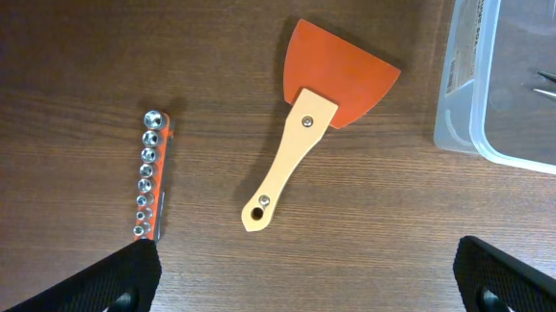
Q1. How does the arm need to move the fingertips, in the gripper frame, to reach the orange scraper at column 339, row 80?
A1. right: 2.6 cm, up: 0.3 cm, forward: 19.3 cm

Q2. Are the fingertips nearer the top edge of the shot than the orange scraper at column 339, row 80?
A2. no

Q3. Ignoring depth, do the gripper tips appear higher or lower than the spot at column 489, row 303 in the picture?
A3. higher

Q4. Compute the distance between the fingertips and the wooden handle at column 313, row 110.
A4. 18.0 cm

